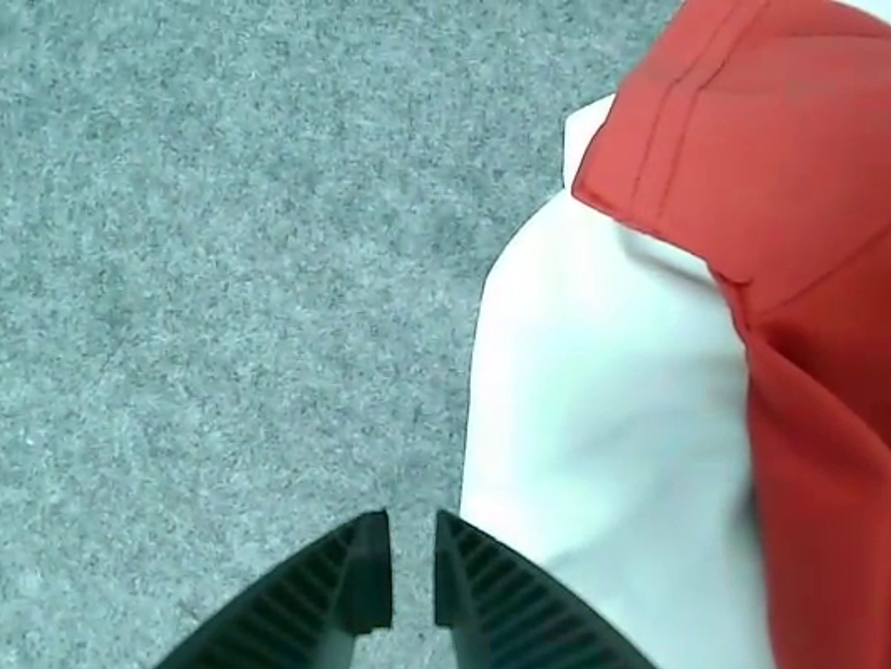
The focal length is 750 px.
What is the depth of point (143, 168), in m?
0.24
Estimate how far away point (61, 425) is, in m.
0.24
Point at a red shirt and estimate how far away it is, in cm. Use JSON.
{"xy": [839, 254], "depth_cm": 14.2}
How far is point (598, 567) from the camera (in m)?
0.16
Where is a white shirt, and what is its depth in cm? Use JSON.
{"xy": [605, 470], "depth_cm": 16.4}
